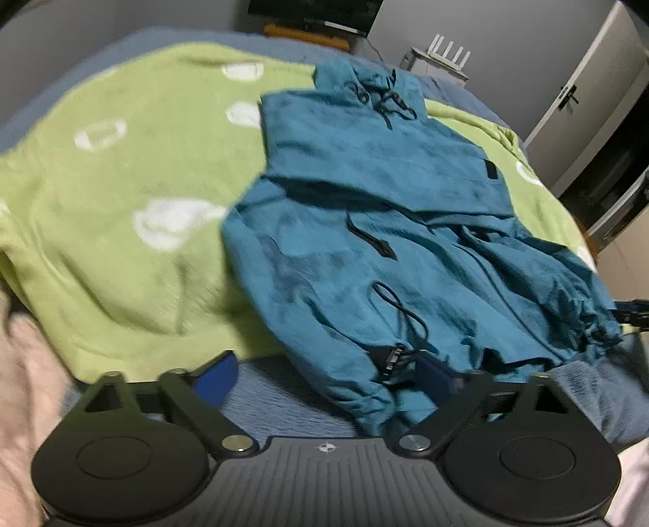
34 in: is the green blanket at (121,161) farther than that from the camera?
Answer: Nope
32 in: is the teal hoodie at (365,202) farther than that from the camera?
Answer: Nope
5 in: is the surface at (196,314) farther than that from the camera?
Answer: Yep
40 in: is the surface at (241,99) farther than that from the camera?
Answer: Nope
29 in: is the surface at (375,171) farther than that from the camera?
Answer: Nope
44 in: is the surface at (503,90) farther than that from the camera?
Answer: Yep
